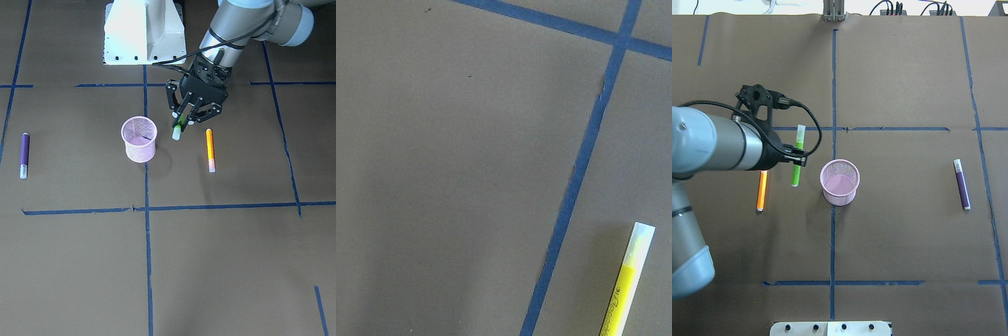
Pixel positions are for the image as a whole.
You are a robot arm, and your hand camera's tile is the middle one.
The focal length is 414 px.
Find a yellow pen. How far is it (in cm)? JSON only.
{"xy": [616, 314], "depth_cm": 32.8}
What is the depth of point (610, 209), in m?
0.34
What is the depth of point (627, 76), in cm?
33.1
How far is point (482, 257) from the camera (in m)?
0.34
